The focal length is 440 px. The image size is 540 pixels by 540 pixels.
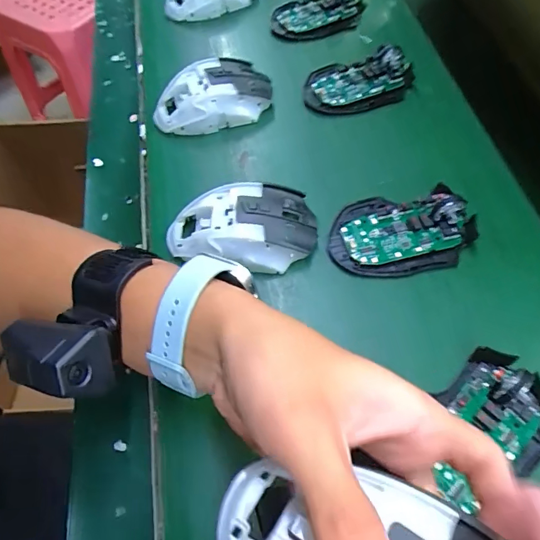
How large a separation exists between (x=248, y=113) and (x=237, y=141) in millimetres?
29

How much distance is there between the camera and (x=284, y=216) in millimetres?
330

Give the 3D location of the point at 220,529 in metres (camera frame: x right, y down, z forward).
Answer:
(-0.020, 0.102, 0.172)

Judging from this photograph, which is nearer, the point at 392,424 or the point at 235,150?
the point at 392,424

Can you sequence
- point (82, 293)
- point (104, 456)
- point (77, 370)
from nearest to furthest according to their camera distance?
point (77, 370), point (82, 293), point (104, 456)

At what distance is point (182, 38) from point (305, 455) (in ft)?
1.801

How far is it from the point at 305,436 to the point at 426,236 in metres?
0.243

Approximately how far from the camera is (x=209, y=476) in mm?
300

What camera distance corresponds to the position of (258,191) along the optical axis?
33.8 cm

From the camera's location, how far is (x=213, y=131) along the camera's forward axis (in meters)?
0.418

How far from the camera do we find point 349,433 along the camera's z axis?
6.60 inches

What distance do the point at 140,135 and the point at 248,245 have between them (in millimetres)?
181

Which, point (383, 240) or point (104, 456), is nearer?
point (104, 456)

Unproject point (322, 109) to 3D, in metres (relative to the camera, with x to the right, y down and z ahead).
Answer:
(0.051, -0.158, 0.430)

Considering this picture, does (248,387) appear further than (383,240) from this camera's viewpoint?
No

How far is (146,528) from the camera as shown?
25.7 cm

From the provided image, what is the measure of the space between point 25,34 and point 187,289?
1.147 meters

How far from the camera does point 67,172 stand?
1017 mm

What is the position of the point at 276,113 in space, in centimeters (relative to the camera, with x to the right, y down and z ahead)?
(0.6, -15.4, 43.3)

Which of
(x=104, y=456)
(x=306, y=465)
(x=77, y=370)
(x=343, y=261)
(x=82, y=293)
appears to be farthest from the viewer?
(x=343, y=261)

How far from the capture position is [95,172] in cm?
39.8

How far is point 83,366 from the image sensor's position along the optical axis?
0.675 feet

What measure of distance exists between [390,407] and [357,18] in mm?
491
